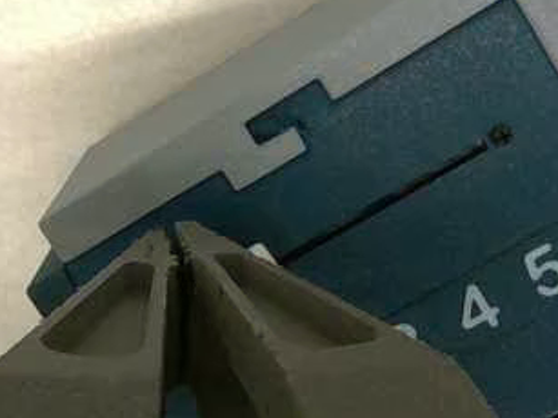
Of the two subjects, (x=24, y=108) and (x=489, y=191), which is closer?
(x=489, y=191)

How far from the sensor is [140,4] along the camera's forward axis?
225 millimetres

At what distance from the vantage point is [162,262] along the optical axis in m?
0.118

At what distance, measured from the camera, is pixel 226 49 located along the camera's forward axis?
0.762ft

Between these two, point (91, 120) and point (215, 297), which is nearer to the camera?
point (215, 297)

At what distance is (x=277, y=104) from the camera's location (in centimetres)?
15.2

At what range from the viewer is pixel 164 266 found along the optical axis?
0.116 m

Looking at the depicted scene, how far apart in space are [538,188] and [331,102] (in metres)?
0.042

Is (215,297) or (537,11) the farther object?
(537,11)

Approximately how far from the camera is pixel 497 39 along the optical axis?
0.153 meters

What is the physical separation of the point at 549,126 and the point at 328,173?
0.137 ft

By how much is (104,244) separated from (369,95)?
59mm

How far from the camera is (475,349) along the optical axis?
6.64 inches

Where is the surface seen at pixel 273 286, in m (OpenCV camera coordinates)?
(-0.001, 0.010, 0.110)

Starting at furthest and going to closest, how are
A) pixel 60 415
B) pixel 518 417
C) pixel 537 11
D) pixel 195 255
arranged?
pixel 518 417
pixel 537 11
pixel 195 255
pixel 60 415

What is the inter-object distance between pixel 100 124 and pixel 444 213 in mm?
115

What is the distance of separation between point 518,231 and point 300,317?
76mm

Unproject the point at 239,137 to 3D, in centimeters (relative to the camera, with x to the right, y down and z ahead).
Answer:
(-0.8, -1.4, 15.3)

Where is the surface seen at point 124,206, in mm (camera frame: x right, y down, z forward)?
(-30, 0, 154)

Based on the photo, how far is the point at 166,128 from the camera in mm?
168

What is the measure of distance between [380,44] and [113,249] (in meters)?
0.065

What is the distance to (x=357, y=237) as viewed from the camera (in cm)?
16.0

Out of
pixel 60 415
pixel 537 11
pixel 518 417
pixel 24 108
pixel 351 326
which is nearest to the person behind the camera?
pixel 60 415
